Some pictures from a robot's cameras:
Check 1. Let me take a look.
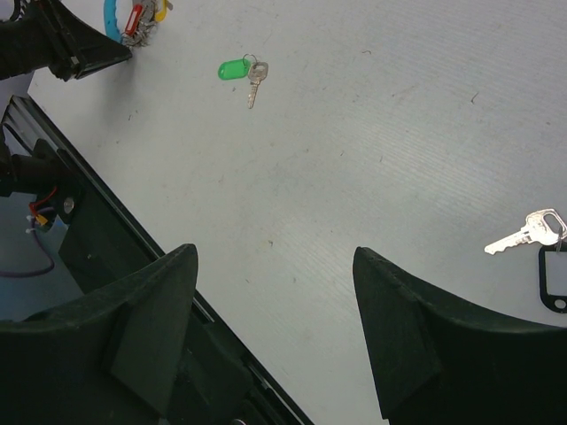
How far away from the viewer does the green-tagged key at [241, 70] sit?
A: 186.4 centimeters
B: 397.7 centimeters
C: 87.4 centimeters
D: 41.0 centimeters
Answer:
D
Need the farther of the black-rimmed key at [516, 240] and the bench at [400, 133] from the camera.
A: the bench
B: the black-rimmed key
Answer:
A
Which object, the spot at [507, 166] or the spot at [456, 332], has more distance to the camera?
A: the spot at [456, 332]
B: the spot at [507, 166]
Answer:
B
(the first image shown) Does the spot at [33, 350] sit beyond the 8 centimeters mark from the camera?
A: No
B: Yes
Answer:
A
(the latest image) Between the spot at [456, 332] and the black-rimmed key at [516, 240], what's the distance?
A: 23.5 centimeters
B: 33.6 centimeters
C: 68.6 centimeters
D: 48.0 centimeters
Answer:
A
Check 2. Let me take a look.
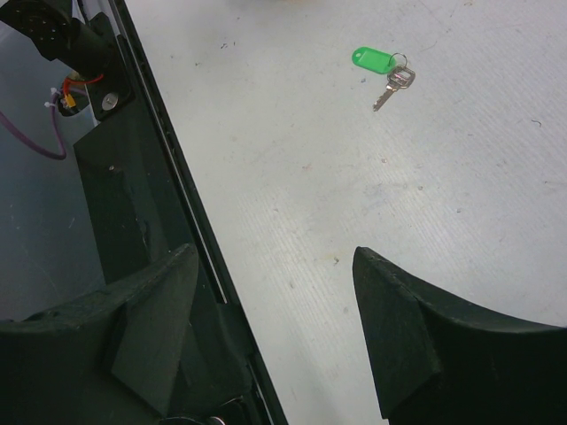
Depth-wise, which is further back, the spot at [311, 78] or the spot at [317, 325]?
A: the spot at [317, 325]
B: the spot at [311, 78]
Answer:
B
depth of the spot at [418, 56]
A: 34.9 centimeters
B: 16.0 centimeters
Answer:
A
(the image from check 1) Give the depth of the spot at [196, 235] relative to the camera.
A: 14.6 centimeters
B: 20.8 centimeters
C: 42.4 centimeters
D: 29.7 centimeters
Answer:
C
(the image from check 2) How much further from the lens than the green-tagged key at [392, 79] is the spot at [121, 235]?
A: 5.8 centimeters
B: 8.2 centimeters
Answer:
B
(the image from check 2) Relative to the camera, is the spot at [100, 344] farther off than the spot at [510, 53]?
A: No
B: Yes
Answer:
A
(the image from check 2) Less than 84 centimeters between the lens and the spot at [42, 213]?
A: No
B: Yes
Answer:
B
